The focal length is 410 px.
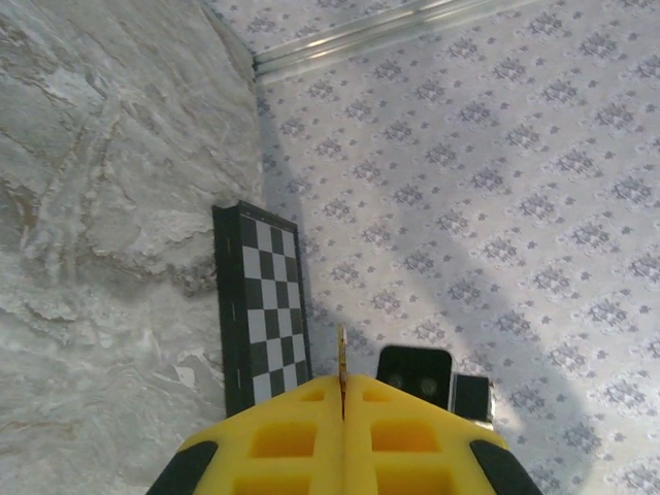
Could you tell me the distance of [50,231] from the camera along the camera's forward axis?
30.7 cm

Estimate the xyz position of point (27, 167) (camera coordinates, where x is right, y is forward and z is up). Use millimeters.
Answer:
(-230, 298, 60)

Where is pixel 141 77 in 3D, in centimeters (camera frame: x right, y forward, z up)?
(-20.9, 43.3, 18.4)

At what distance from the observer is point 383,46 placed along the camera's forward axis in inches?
28.70

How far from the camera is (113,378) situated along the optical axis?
1.117 feet

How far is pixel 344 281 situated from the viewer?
71.3 cm

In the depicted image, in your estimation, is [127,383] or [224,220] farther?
[224,220]

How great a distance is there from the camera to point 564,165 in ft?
2.039

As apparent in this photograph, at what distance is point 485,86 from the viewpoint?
0.669 metres

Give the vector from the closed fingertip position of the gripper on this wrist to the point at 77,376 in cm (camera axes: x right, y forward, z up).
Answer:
(-20.0, 21.7, -6.5)

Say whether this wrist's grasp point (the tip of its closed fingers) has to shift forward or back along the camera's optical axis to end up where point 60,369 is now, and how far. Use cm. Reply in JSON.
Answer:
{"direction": "forward", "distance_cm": 20.5}

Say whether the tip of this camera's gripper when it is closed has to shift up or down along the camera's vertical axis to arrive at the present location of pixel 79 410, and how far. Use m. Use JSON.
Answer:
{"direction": "down", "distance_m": 0.090}

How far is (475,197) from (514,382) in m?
0.295

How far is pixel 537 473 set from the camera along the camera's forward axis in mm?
595

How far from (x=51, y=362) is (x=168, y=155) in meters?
0.250

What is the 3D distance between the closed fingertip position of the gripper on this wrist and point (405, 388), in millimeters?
136

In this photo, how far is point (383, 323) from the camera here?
68.6 centimetres

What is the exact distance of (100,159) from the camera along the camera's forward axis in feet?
1.195

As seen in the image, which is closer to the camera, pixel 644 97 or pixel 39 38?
pixel 39 38

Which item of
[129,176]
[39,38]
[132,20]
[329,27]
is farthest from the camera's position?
[329,27]

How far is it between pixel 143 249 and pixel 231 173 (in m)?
0.219

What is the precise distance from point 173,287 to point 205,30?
0.385 m

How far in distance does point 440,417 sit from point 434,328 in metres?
0.616

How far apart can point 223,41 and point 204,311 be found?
0.421 meters

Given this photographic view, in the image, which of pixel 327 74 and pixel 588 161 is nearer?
pixel 588 161

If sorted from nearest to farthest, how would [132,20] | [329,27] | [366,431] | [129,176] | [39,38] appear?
1. [366,431]
2. [39,38]
3. [129,176]
4. [132,20]
5. [329,27]

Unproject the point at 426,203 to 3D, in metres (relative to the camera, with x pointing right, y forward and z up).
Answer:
(0.154, 0.683, 0.075)
